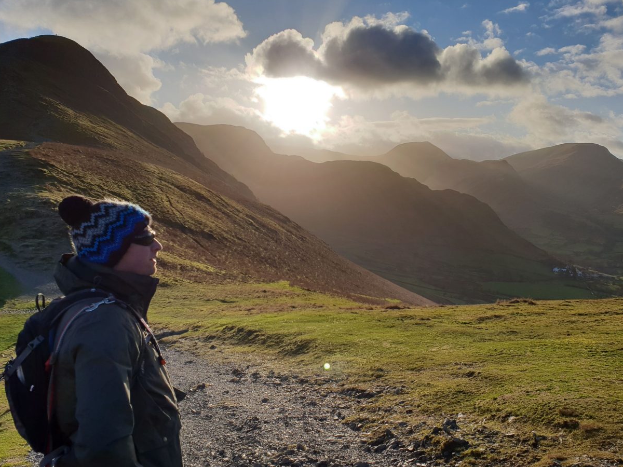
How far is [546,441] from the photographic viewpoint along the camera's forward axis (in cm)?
801

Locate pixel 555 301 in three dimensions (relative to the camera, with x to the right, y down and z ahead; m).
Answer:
(16.44, 4.57, 29.97)

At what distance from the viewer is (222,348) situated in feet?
68.9

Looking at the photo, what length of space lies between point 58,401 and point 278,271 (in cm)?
6703

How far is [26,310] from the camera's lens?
101 feet

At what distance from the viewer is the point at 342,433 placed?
1030 centimetres

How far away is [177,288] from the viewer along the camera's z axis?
41766 mm

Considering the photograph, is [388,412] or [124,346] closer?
[124,346]

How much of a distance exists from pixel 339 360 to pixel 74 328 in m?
13.6

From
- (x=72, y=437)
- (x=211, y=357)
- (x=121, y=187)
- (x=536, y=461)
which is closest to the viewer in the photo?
(x=72, y=437)

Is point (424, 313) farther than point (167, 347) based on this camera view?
Yes

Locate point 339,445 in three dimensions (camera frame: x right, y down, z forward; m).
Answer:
(0.60, 4.56, 9.62)

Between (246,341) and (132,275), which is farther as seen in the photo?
(246,341)

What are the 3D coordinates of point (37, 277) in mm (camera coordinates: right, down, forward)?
(-22346, 3593, 36829)

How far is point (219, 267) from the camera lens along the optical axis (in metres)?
57.8

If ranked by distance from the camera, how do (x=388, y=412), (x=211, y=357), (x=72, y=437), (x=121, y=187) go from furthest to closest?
(x=121, y=187), (x=211, y=357), (x=388, y=412), (x=72, y=437)

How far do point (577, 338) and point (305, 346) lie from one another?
10.5 meters

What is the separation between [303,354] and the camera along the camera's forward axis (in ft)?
60.0

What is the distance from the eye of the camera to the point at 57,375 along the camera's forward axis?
388 centimetres

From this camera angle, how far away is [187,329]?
25760 millimetres

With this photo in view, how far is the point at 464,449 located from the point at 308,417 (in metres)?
4.46

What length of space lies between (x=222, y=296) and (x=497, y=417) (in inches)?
1298

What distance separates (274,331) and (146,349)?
712 inches
